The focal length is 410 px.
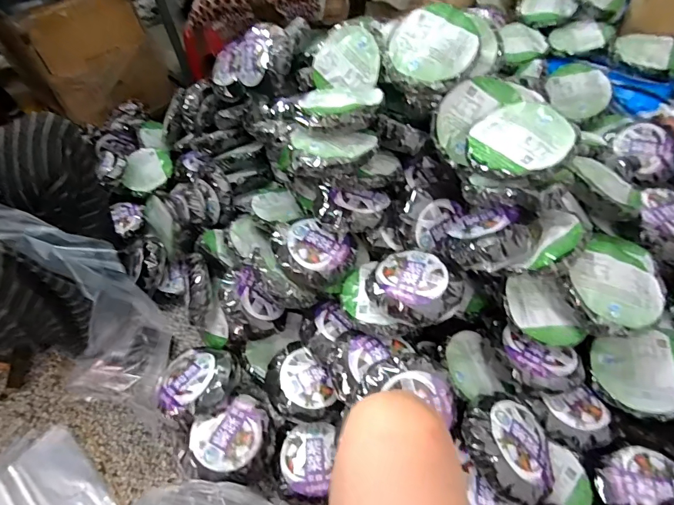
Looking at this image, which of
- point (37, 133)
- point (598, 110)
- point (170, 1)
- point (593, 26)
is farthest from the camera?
point (170, 1)

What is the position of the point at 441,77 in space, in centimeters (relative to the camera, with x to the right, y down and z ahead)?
(17.8, -30.2, 71.0)

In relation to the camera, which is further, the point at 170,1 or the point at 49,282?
the point at 170,1

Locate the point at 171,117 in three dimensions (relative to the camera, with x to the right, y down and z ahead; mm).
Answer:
(-507, -412, 1219)

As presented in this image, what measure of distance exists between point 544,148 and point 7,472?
3.779 feet

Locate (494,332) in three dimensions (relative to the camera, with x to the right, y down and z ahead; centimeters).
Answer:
(29.2, 15.0, 77.2)

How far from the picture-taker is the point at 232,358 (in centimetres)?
76.7

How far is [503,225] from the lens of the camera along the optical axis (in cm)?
67.4

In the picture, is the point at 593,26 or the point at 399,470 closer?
the point at 399,470

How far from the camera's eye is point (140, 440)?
79.7 centimetres

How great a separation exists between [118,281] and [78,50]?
93.4 cm

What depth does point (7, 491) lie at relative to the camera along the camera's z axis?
2.488 feet

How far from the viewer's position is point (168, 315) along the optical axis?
0.972 m

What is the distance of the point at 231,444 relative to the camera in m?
0.688

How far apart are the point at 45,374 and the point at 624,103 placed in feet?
5.079

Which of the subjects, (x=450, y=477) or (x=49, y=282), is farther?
(x=49, y=282)

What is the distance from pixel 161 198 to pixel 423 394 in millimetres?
722

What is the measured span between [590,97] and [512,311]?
2.211 feet

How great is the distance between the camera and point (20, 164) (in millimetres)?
805

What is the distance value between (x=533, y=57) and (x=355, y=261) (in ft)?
2.689

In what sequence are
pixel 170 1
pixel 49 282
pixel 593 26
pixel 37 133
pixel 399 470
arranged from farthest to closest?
pixel 170 1 > pixel 593 26 > pixel 37 133 > pixel 49 282 > pixel 399 470

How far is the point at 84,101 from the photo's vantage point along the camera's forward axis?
4.269 ft

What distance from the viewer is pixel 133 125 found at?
1.270 meters
